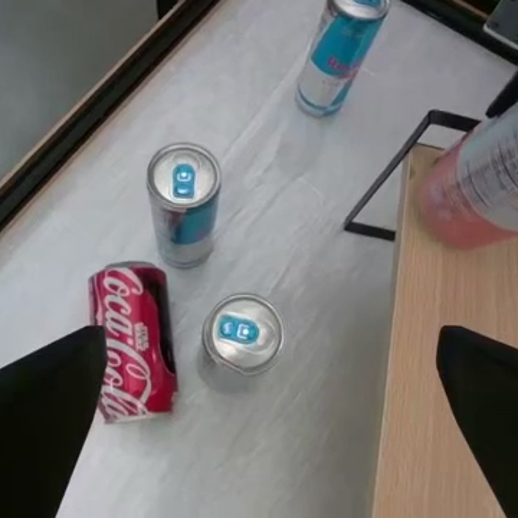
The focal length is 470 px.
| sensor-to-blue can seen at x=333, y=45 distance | 0.416 m |
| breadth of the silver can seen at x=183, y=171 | 0.047 m |
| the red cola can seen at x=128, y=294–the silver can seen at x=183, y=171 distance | 0.106 m |
